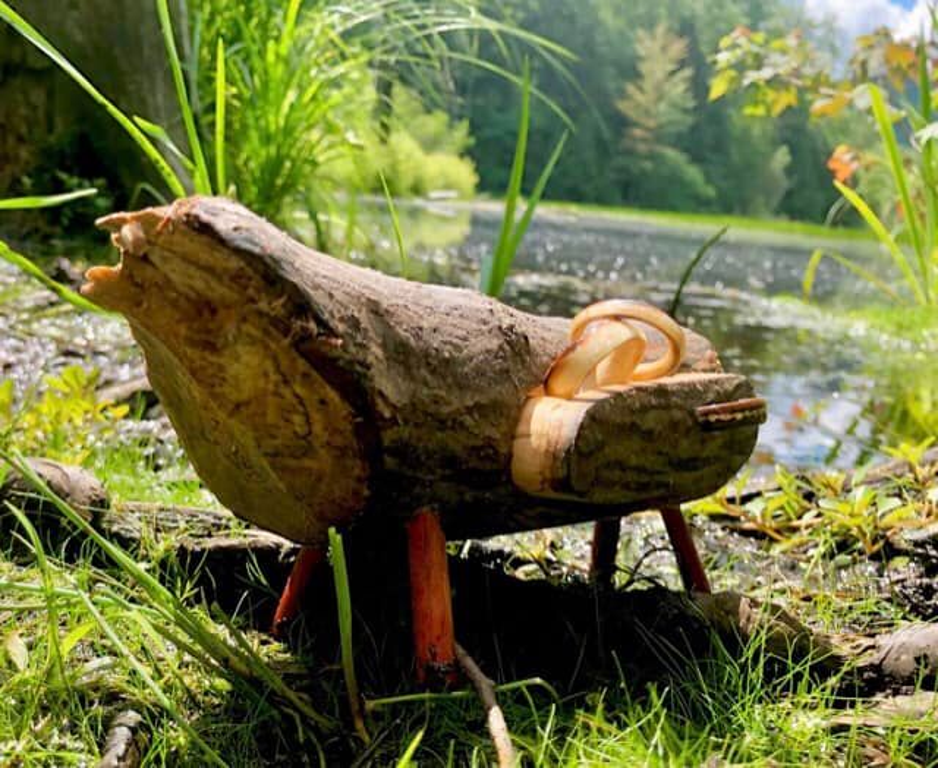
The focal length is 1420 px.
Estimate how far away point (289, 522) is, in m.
0.267
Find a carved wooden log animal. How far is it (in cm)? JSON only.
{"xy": [389, 392], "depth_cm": 25.8}
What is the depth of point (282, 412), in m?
0.255
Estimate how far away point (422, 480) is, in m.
0.266
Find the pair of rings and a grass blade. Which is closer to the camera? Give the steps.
Pair of rings: pixel (613, 349), depth ≈ 28.1 cm
Grass blade: pixel (512, 192), depth ≈ 40.5 cm
Comparison: 28.1 < 40.5
Answer: pair of rings
